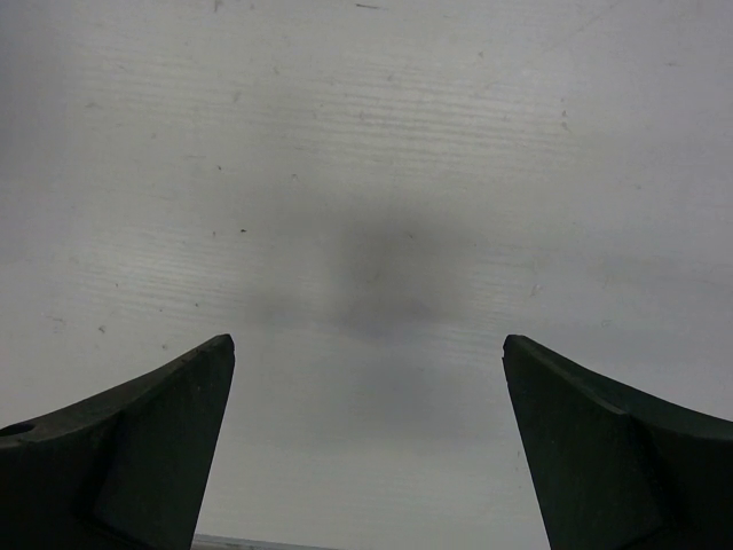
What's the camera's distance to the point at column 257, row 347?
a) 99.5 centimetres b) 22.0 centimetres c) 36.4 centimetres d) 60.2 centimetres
b
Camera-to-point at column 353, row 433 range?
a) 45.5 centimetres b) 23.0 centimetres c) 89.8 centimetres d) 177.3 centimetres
b
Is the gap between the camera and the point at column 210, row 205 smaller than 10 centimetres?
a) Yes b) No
b
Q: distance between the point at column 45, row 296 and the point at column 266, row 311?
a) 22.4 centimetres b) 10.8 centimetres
b
